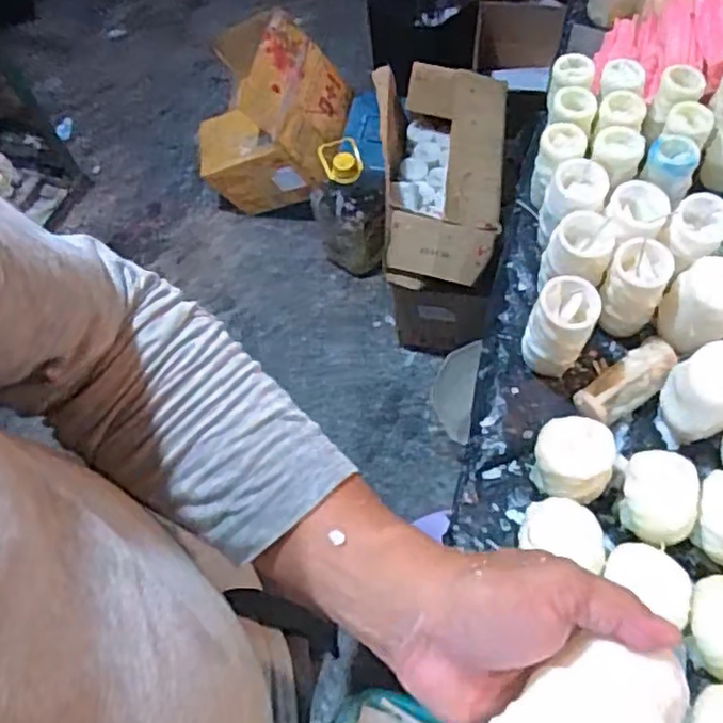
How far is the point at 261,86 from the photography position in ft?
4.891

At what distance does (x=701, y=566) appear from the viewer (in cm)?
64.2

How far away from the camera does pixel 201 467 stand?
0.377 m

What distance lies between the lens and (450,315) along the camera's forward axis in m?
1.325

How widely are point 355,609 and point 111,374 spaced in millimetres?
168

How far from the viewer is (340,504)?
36.5 cm

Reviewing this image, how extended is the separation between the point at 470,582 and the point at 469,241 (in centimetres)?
85.4

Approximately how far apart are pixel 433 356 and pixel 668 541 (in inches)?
35.49

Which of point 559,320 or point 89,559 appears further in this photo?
point 559,320

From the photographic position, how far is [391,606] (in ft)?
1.139

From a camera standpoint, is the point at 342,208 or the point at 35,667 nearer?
the point at 35,667

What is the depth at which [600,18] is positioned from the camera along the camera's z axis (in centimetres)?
98.1

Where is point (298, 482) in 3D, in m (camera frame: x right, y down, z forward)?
(-0.030, 0.059, 0.368)

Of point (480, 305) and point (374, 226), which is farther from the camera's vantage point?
point (374, 226)

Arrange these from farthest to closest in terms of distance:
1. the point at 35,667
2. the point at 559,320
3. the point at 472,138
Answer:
the point at 472,138 → the point at 559,320 → the point at 35,667

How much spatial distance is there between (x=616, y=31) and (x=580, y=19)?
0.093 meters

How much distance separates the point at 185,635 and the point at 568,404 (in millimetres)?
488

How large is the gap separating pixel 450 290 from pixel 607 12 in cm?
53.2

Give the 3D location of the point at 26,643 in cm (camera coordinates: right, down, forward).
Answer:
(-10.4, 8.7, 24.7)

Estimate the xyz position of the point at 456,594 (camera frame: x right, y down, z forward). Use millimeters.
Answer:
(45, 105, 335)

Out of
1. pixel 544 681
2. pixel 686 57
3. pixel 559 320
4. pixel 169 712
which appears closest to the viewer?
pixel 169 712

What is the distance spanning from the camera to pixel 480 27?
4.919ft

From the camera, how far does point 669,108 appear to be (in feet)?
2.495
